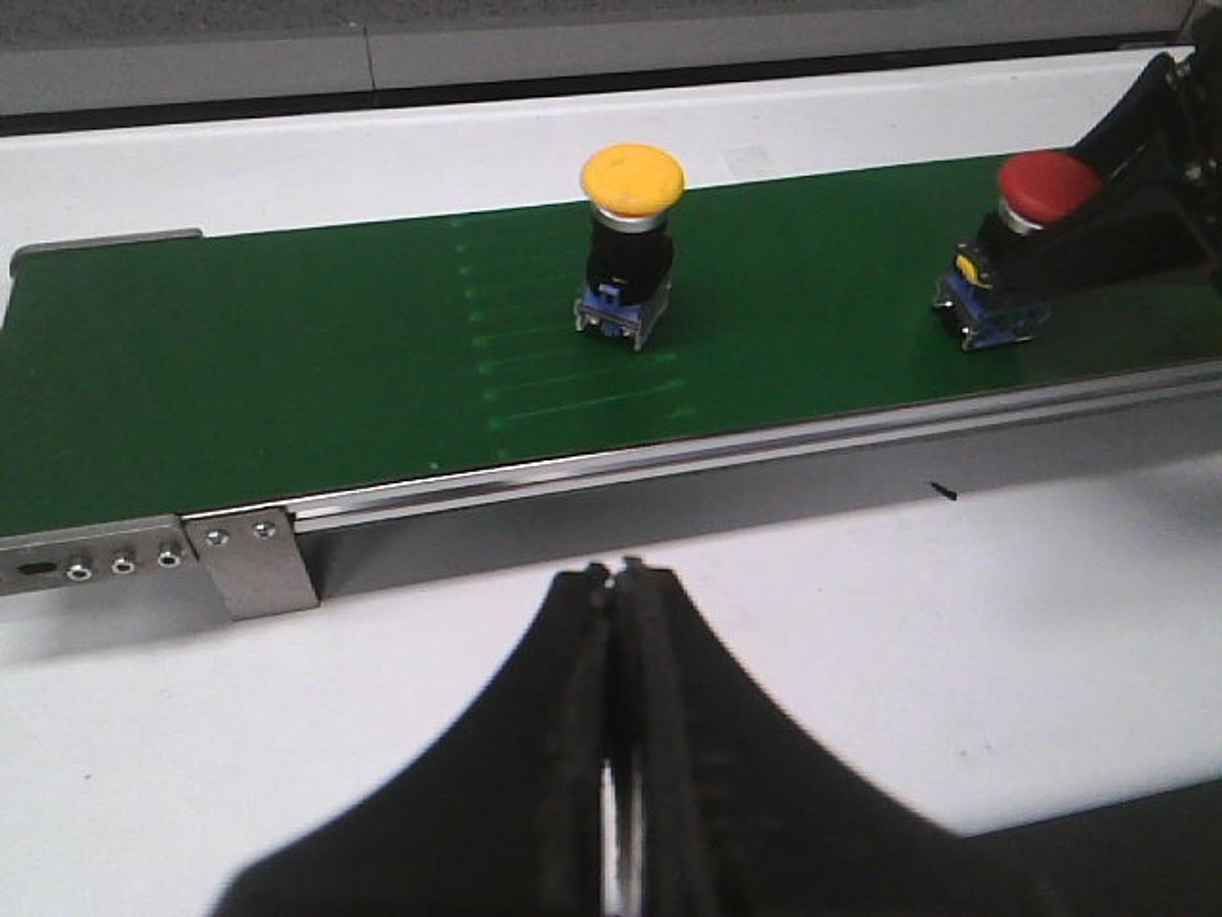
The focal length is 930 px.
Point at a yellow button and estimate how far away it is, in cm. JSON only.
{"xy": [634, 180], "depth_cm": 33.0}
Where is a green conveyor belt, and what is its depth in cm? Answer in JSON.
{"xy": [188, 373], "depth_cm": 36.6}
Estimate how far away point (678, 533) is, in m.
0.41
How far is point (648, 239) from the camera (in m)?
0.34
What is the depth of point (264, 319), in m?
0.39
